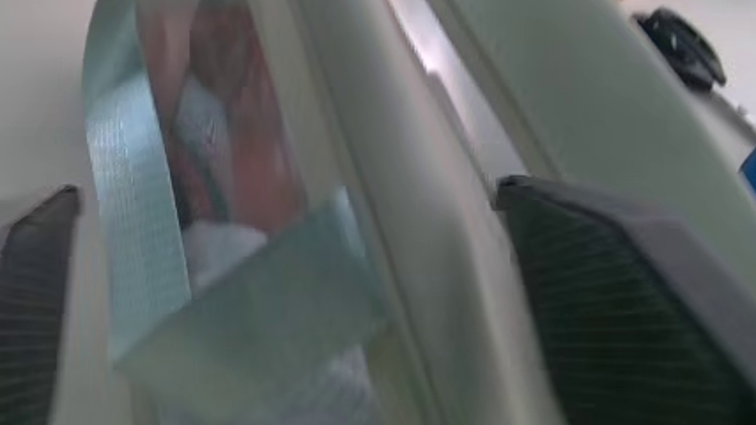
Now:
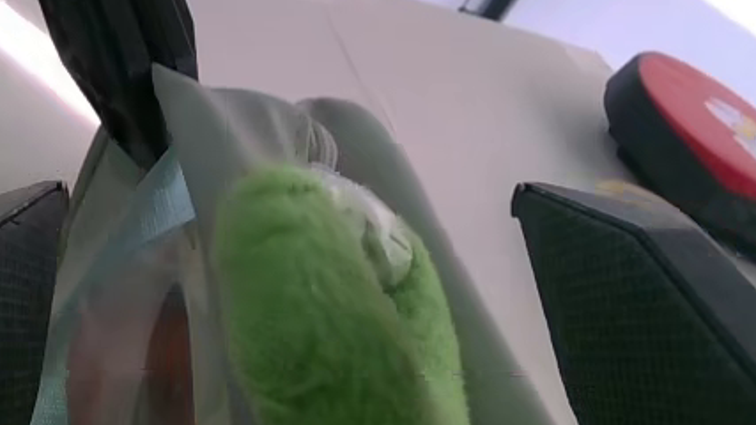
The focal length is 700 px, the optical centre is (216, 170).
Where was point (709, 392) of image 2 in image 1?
on the gripper
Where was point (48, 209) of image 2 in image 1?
on the gripper
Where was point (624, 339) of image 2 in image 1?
on the gripper
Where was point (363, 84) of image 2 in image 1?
out of view
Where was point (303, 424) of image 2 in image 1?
moved
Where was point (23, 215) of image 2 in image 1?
on the gripper
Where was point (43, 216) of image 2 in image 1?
on the gripper
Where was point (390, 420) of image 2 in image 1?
moved
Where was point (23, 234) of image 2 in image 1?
on the gripper
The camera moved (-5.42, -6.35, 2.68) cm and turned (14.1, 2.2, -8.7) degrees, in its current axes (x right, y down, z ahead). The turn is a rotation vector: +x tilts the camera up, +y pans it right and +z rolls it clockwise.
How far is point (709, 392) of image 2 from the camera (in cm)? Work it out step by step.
Match in image 1: it moves with the camera, so can't triangulate
Estimated depth ~ 6.2 cm
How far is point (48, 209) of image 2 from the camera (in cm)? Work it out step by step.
Match in image 1: it moves with the camera, so can't triangulate
Estimated depth ~ 9.2 cm
